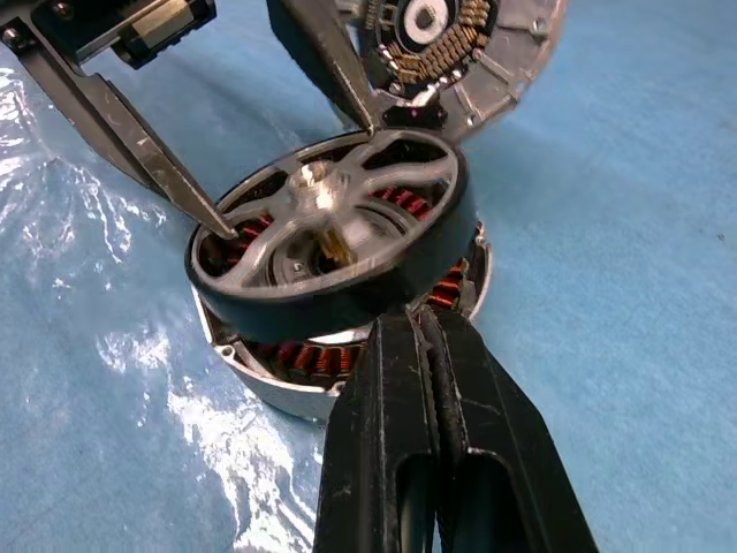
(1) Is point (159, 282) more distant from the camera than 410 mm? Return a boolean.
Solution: False
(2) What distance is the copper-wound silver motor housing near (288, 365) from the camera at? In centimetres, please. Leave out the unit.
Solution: 12.1
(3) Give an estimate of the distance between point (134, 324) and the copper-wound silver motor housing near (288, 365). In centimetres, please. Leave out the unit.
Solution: 7.7
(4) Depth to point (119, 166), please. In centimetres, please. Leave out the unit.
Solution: 11.9
